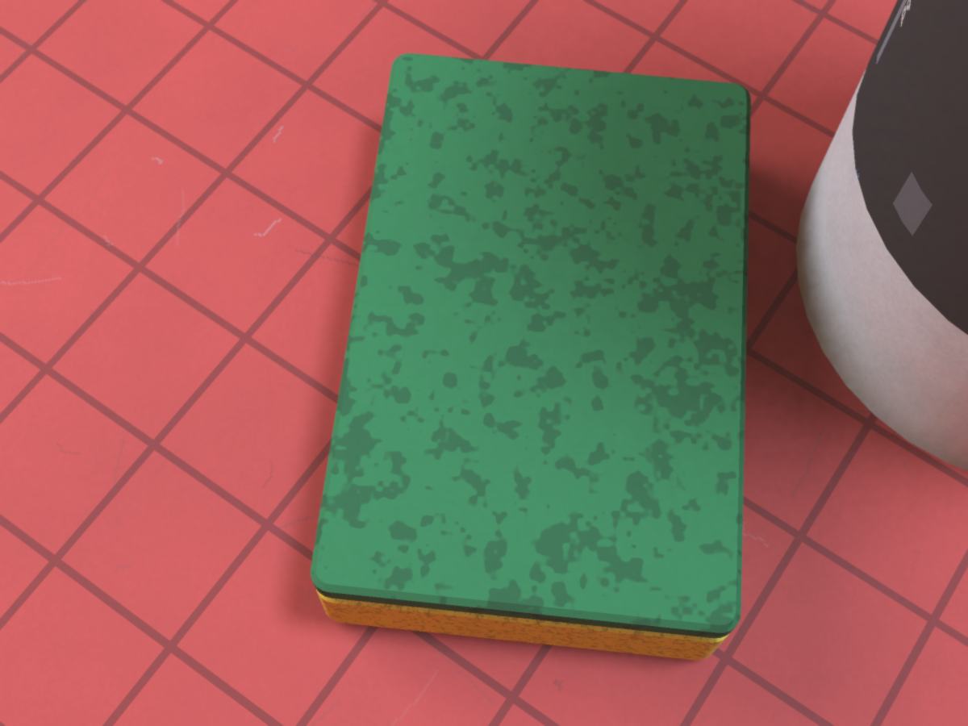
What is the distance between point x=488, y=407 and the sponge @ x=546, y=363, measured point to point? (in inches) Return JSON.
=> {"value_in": 0.5}
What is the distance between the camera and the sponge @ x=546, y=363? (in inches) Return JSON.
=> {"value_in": 8.5}
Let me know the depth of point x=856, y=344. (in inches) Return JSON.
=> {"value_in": 9.1}
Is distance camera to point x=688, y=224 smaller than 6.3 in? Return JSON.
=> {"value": false}
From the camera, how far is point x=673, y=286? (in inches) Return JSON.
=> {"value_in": 8.7}
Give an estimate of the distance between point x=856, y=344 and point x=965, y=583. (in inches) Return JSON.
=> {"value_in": 1.8}
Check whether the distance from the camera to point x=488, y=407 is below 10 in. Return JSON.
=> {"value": true}
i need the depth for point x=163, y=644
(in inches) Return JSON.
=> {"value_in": 8.6}
